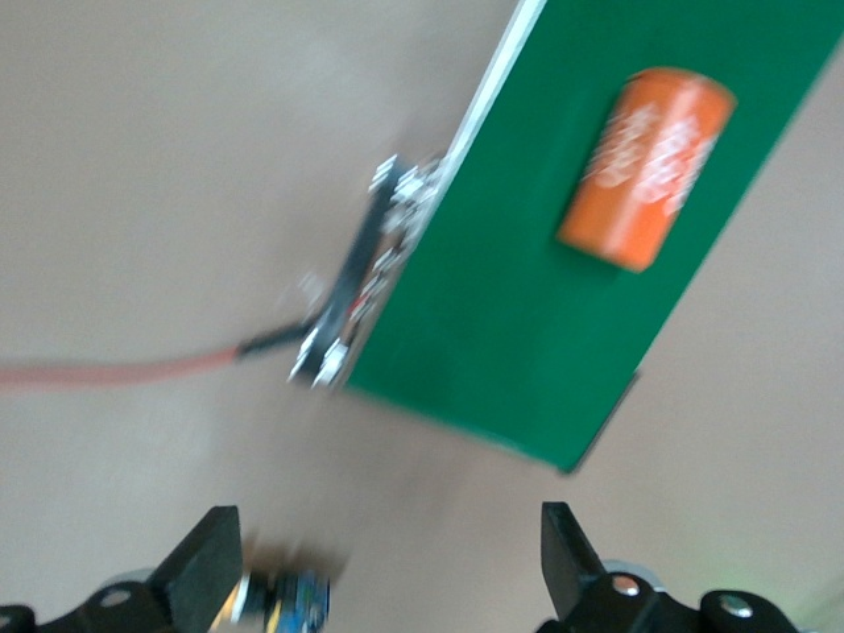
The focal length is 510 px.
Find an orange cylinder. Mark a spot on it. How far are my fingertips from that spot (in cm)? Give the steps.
Where the fingertips would meet: pixel (394, 515), depth: about 16.4 cm
Orange cylinder: pixel (669, 118), depth: about 23.3 cm
Ahead = object depth - fingertip depth = 23.3 - 16.4 = 6.9 cm
Right of the fingertips: about 12.2 cm
Down from the fingertips: about -15.6 cm
Total distance = sqrt(ahead^2 + right^2 + down^2) = sqrt(6.9^2 + 12.2^2 + (-15.6)^2) = 21.0 cm
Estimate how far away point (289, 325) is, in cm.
32.5
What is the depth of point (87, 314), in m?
0.305
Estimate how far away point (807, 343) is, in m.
0.394
